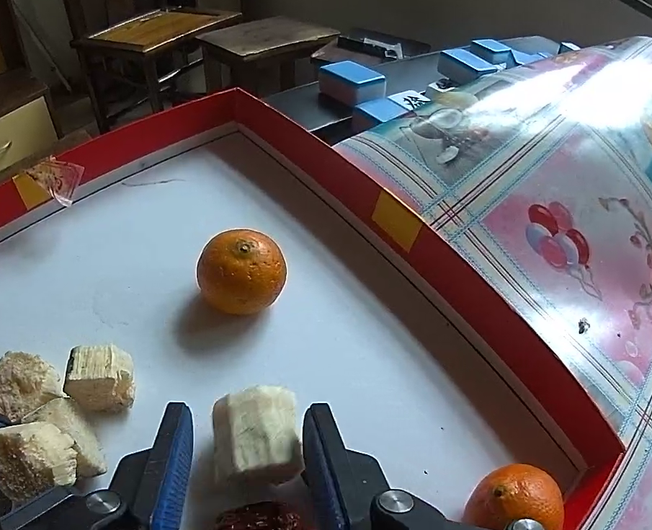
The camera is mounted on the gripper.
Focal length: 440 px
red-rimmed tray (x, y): (x=453, y=255)
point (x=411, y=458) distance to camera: 0.145 metres.
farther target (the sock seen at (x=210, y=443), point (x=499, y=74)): Not found.
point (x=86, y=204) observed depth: 0.207 metres.
